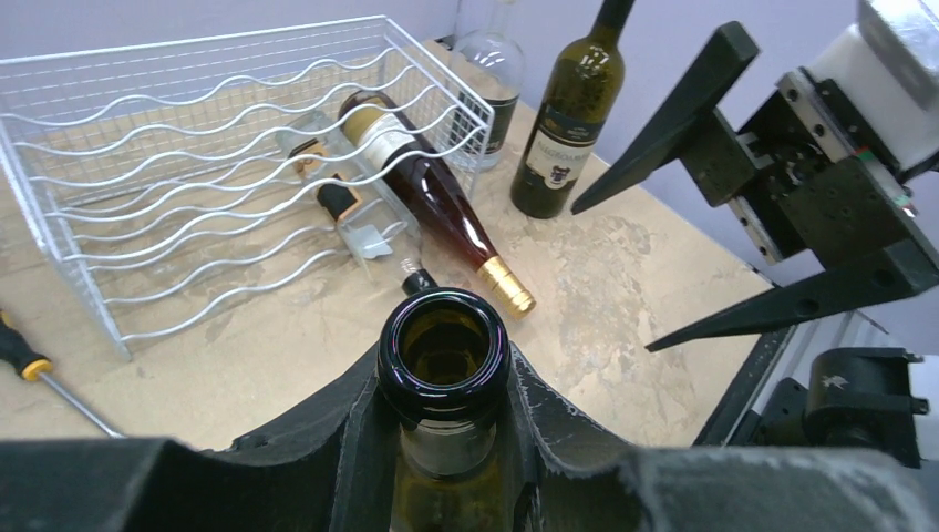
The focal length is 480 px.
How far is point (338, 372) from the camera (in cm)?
42.6
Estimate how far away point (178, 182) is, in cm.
49.7
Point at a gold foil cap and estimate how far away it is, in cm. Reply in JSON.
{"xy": [503, 283], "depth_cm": 47.7}
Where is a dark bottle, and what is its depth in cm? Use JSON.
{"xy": [444, 355], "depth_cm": 12.1}
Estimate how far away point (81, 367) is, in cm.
37.9
